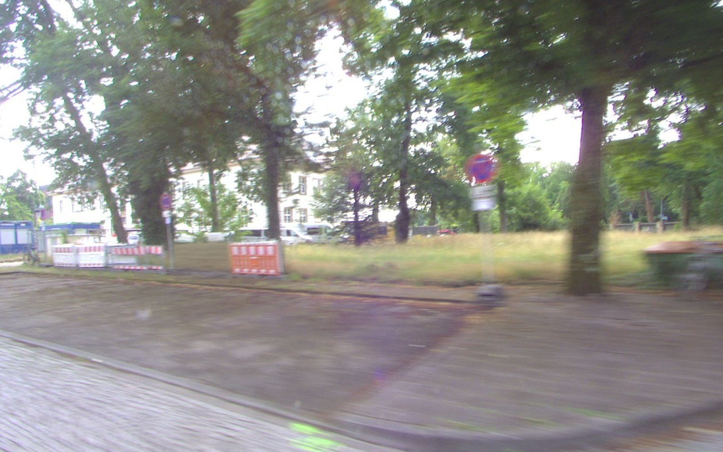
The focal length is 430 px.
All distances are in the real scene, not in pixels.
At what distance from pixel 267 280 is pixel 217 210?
849 inches

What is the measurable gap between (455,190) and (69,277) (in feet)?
85.9

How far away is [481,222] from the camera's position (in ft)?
163

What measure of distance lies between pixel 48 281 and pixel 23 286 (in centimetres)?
145

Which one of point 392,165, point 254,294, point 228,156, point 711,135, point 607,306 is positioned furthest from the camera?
point 392,165

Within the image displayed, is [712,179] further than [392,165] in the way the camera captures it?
Yes

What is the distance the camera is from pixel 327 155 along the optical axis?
1417cm

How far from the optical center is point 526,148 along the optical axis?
44.7ft

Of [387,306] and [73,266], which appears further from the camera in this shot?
[73,266]

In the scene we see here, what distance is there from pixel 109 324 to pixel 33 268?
55.5 ft

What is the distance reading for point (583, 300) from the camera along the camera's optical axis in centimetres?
780

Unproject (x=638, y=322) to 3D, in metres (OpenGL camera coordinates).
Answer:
(4.02, -1.35, -6.21)

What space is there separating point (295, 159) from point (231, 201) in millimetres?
15241

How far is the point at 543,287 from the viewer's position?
9827 millimetres

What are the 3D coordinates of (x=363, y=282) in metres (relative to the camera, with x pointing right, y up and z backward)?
(0.05, -1.49, -11.84)

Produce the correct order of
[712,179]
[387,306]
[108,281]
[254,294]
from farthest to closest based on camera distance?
[712,179] > [108,281] > [254,294] > [387,306]

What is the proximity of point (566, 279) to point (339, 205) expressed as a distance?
938 inches

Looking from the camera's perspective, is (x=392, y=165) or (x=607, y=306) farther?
(x=392, y=165)

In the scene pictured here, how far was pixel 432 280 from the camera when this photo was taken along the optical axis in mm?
10866

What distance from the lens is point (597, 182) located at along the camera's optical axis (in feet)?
26.7

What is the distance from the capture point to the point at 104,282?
48.0 feet

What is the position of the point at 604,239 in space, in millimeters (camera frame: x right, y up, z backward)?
(4593, -254, -8173)

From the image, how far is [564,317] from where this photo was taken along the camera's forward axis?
263 inches
